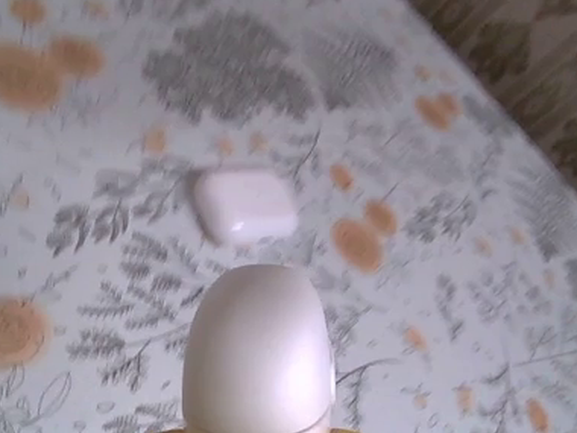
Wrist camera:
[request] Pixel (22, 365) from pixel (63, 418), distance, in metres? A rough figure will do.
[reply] 0.03 m
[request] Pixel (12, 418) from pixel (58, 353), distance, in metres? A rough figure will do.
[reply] 0.03 m
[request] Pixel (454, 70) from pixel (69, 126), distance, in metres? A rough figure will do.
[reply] 0.45 m
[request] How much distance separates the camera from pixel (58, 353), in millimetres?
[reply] 232 mm
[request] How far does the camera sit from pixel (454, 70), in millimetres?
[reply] 635 mm
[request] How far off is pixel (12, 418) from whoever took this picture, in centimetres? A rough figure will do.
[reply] 21 cm
